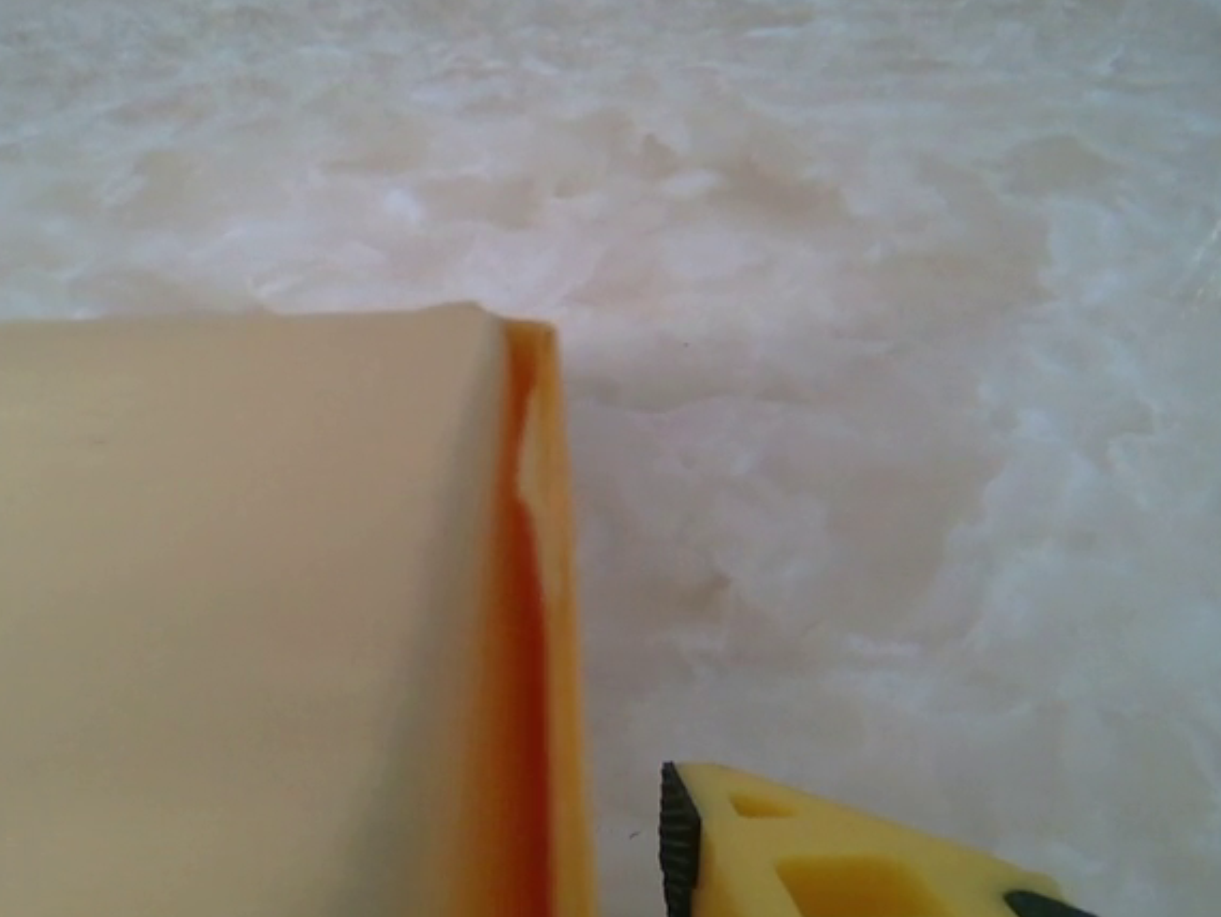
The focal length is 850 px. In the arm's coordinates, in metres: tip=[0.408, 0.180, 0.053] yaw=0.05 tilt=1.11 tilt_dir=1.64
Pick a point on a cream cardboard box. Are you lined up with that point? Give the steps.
Cream cardboard box: at (181, 553)
Spot straight below the gripper: (571, 891)
Error right in the picture ≈ -0.068 m
Error up in the picture ≈ 0.053 m
Picture right, in the arm's axes = (cos(yaw), sin(yaw)) = (cos(0.05), sin(0.05)) = (0.999, 0.050)
Picture up, in the arm's axes = (-sin(yaw), cos(yaw)) = (-0.050, 0.999)
Move = error right * picture right + error up * picture up = -0.068 * (0.999, 0.050) + 0.053 * (-0.050, 0.999) = (-0.071, 0.050) m
Goal = tip + move = (0.408, 0.180) + (-0.071, 0.050) = (0.337, 0.230) m
Distance to move = sqrt((-0.071)^2 + 0.050^2) = 0.087 m
Lined up (within 0.02 m)? 0.087 >= 0.02, so no
